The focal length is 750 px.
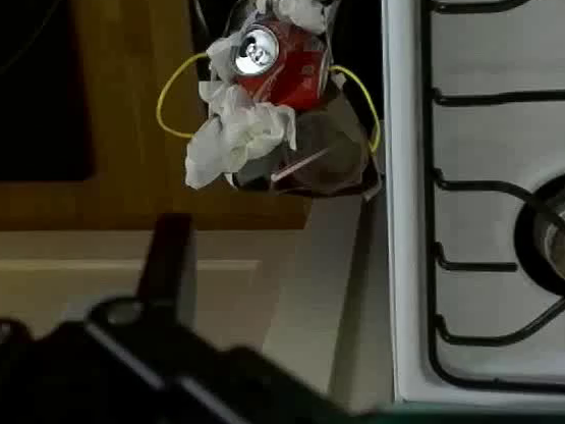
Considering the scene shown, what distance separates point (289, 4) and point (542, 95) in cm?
32.1

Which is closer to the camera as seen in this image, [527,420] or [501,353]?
[527,420]

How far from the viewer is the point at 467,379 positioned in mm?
585

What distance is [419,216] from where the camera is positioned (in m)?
0.534

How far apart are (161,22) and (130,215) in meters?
0.439

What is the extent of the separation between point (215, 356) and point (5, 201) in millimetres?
1747

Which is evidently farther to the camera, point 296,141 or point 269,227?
point 269,227

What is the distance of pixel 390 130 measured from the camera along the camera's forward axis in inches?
20.59

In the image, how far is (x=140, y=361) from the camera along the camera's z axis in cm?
10.5

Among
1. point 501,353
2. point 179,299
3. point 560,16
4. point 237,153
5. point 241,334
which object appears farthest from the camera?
point 241,334

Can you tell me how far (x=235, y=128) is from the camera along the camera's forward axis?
0.763 m

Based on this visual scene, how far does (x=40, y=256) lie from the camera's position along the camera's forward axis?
1560mm

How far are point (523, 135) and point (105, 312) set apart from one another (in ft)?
1.510

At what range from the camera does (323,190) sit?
31.69 inches

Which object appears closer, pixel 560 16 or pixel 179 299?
pixel 179 299

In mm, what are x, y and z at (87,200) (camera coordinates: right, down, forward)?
(-445, -27, 1680)

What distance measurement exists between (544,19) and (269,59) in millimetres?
303

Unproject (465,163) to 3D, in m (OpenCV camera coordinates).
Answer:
(0.130, -0.035, 0.539)

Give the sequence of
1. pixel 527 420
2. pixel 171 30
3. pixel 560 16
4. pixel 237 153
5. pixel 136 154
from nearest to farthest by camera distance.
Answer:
pixel 527 420, pixel 560 16, pixel 237 153, pixel 171 30, pixel 136 154

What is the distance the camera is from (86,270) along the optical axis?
1.468 meters

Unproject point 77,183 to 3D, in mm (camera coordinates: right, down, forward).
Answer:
(-464, -64, 1674)

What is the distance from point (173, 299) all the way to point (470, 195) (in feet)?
1.479

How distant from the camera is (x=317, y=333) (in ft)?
3.372
